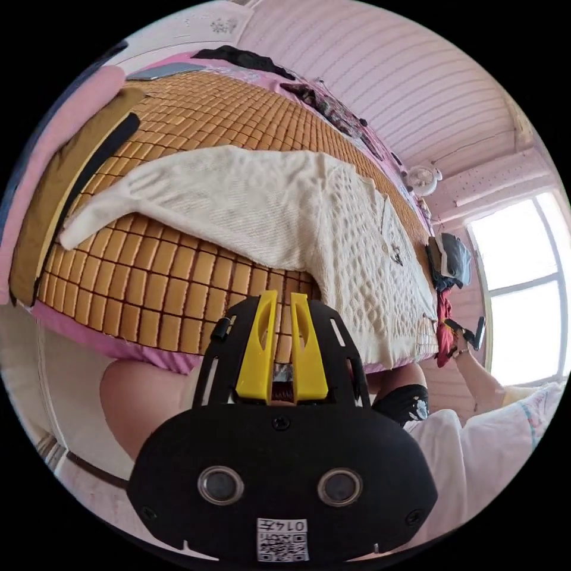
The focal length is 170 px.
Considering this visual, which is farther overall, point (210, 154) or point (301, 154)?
point (301, 154)

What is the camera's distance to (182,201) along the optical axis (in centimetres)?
15.3

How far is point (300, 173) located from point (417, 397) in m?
0.601

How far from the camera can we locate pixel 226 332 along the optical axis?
0.275 ft

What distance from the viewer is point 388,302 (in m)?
0.330

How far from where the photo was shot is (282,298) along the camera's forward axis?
209mm

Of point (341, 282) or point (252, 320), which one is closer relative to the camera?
point (252, 320)

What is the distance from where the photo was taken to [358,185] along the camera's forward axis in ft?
1.259

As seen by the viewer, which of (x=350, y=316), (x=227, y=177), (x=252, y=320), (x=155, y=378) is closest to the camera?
(x=252, y=320)

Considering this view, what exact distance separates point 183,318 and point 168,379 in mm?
78

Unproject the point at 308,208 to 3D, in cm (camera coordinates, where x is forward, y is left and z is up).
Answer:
(25.4, -3.5, 13.5)

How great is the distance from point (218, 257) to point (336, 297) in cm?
17.4

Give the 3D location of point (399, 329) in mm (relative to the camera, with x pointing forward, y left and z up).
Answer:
(345, -272, -92)

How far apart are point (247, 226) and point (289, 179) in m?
0.136

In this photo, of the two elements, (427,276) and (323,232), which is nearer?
(323,232)

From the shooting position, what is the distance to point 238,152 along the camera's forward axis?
0.201m

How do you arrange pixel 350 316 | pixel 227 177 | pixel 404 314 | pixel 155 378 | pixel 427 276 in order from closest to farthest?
pixel 155 378 → pixel 227 177 → pixel 350 316 → pixel 404 314 → pixel 427 276

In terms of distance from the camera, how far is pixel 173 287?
0.146 metres

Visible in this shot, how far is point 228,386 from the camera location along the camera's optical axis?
0.060m

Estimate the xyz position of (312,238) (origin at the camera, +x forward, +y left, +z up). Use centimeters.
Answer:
(24.5, -3.9, 7.9)

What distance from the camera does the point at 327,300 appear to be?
23.3 centimetres

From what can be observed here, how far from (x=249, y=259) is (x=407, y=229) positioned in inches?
27.64

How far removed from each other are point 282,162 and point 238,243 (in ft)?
0.648
